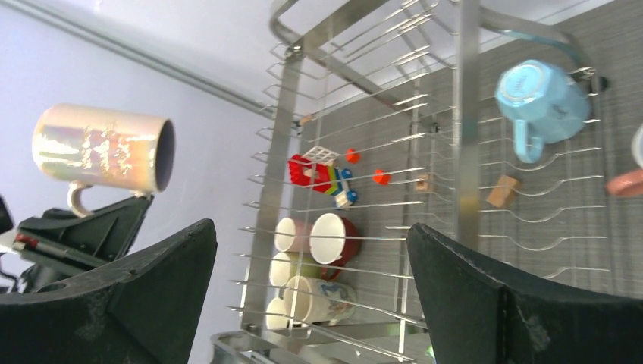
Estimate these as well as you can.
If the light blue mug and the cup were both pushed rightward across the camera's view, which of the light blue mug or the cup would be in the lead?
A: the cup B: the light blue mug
B
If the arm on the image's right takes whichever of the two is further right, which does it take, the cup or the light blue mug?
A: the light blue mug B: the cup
A
